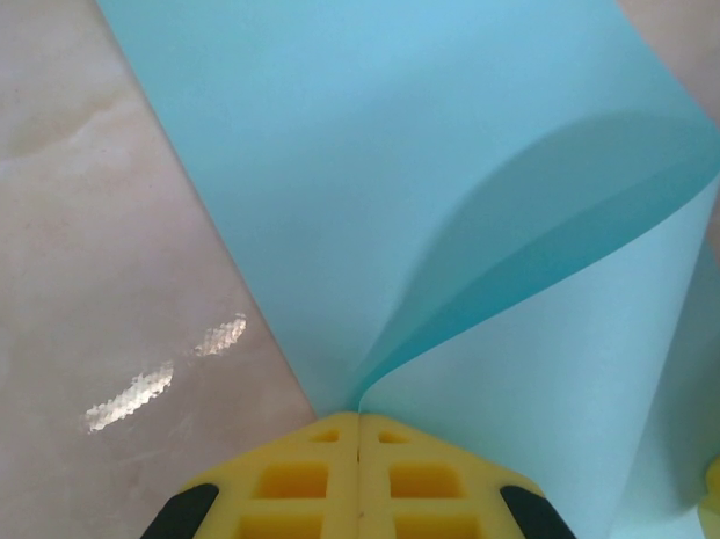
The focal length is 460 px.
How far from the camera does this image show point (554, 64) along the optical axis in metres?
0.095

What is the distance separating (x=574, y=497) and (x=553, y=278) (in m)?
0.046

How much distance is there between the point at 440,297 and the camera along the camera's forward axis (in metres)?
0.094

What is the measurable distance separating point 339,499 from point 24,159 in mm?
82

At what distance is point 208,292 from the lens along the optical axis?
8.9 centimetres

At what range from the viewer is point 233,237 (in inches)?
3.51

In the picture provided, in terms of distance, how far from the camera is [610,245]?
0.321 ft

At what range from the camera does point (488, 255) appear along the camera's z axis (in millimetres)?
94

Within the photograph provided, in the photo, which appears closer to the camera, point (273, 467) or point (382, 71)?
point (273, 467)

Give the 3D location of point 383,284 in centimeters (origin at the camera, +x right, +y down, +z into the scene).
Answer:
(0.5, 0.3, 9.2)

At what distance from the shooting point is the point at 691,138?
10.0cm

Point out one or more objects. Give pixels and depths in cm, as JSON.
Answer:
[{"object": "worktop", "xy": [96, 255], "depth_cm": 8.6}]

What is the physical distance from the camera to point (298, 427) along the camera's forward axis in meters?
0.093

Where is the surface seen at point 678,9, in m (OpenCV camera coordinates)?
(0.069, -0.056, 0.098)

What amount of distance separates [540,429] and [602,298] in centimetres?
2.9

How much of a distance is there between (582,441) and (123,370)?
93mm

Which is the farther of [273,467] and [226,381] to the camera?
[226,381]
